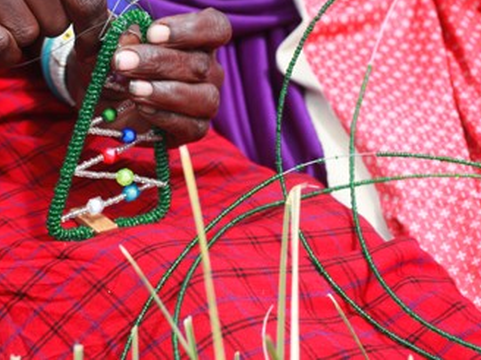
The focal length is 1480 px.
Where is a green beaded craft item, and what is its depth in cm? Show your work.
Position in the image: (84, 132)
Edge pixels: (90, 237), (125, 12)
Size in the image = sqrt((125 - 90)^2 + (237 - 12)^2) = 228 px
Actual size: about 13.2 cm
Depth = focal length * actual size / size in the image = 1480 * 13.2 / 228 = 85.7 cm
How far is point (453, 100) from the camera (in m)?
1.04
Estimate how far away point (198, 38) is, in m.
0.87
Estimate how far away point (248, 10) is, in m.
1.10
